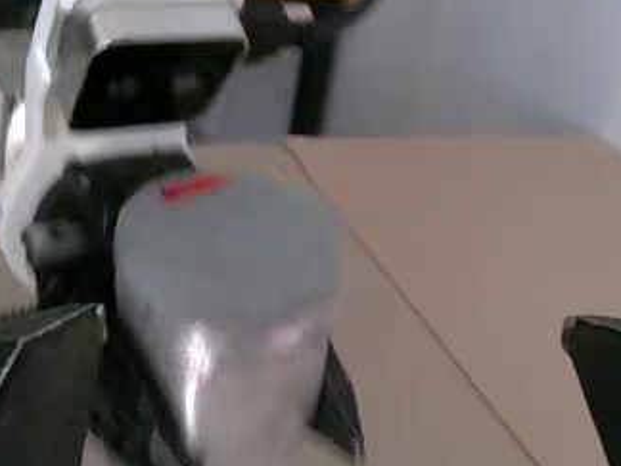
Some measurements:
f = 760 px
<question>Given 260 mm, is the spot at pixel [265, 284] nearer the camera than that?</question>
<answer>Yes</answer>
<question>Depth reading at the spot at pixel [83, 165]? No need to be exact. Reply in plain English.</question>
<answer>194 mm, roughly.</answer>
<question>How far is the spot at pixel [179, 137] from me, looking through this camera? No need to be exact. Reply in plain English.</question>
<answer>It's about 209 mm away.</answer>
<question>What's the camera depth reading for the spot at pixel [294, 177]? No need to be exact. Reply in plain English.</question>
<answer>641 mm from the camera.</answer>
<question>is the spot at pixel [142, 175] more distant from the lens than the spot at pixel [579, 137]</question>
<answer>No</answer>
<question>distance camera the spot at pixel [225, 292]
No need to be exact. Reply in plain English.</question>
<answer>Estimated at 136 mm.</answer>
